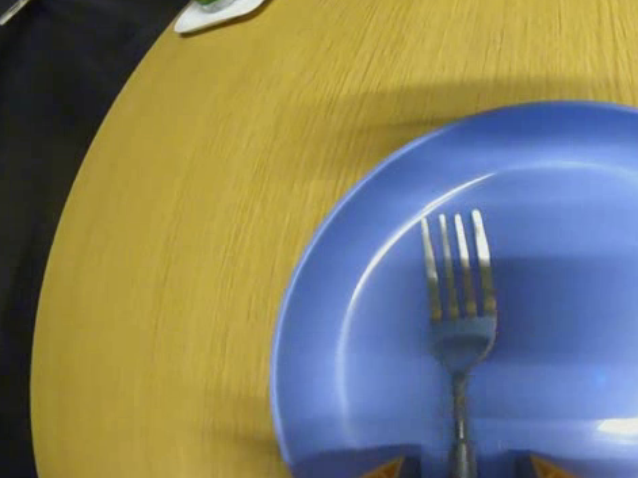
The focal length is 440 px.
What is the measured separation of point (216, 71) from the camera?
339mm

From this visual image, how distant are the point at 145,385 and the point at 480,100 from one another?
258 mm

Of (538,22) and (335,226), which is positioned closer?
(335,226)

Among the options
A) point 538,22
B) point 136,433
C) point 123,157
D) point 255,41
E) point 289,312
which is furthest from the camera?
point 123,157

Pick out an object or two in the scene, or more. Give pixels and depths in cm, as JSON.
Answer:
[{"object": "fork", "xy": [461, 332], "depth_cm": 14.8}, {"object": "table", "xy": [248, 142], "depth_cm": 27.0}]

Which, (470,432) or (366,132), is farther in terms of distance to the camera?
(366,132)

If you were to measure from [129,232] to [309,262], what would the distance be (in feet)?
0.664

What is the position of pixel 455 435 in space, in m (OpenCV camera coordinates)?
(0.043, 0.076, 0.131)

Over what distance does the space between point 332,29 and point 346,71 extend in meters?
0.063

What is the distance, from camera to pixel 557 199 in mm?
147

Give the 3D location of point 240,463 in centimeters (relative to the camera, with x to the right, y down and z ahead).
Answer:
(-4.8, 12.1, 19.2)

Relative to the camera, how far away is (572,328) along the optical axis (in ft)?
0.428

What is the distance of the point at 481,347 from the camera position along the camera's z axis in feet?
0.465

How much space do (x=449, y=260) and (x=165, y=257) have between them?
18.4 centimetres

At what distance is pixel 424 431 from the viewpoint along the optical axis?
0.464 feet

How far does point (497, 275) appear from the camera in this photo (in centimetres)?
15.0

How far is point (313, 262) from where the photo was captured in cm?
16.2

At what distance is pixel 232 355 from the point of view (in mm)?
215
